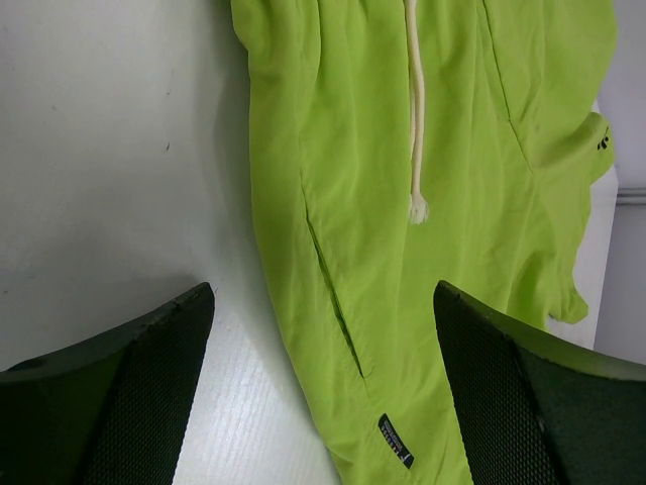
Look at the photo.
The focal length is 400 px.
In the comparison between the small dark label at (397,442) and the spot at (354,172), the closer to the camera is the spot at (354,172).
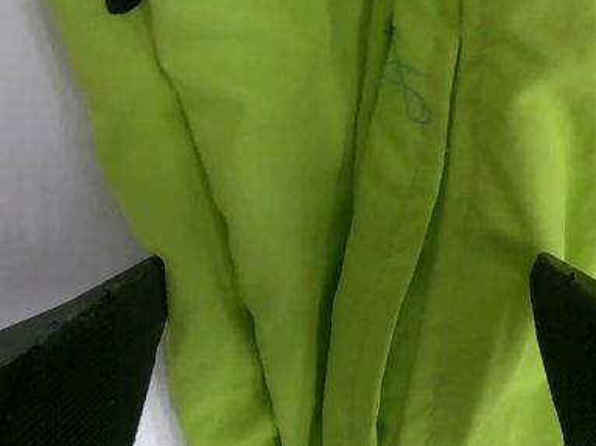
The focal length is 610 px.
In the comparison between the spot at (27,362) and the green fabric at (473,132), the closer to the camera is the spot at (27,362).
